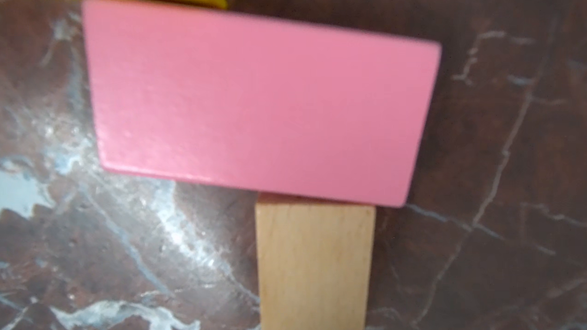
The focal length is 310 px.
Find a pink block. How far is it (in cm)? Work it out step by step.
Location: (232, 99)
Opposite edges: (90, 80), (423, 125)
Size in pixels = sqrt((423 - 90)**2 + (125 - 80)**2) = 336 px
Real size ~ 6.0 cm
Depth = focal length * real size / size in pixels = 310 * 6.0 / 336 = 5.5 cm
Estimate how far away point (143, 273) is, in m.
0.086
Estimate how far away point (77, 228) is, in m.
0.082
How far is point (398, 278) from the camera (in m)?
0.086
